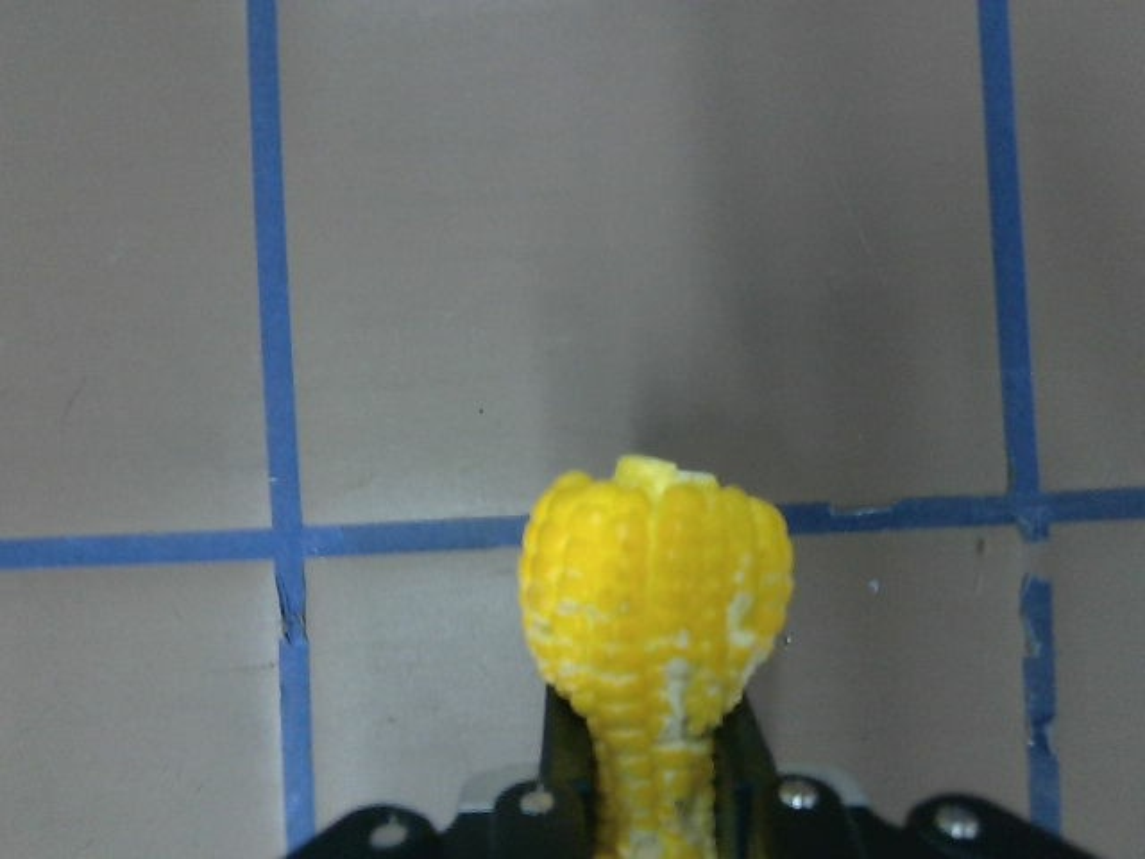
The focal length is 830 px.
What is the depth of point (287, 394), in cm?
27.6
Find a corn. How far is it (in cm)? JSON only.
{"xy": [653, 568], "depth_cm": 14.0}
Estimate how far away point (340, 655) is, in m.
0.274
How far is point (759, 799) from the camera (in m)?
0.120
